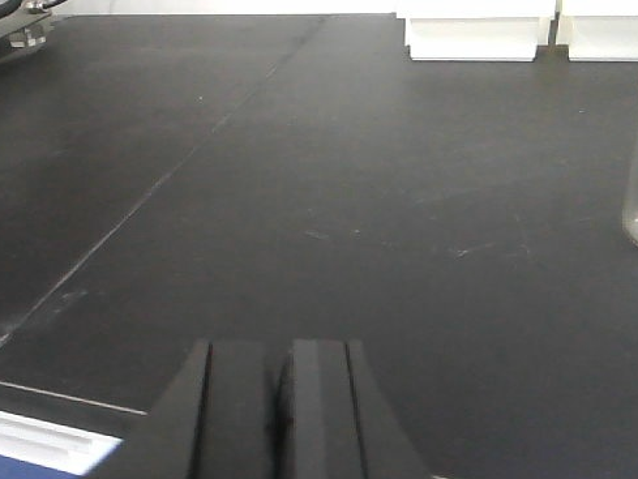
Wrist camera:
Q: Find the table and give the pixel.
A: (312, 185)
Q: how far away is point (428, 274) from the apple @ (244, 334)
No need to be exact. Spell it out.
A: apple not found
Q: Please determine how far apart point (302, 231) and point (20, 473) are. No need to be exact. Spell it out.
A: two hundred forty-nine millimetres
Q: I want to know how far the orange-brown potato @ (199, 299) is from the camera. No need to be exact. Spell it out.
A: orange-brown potato not found
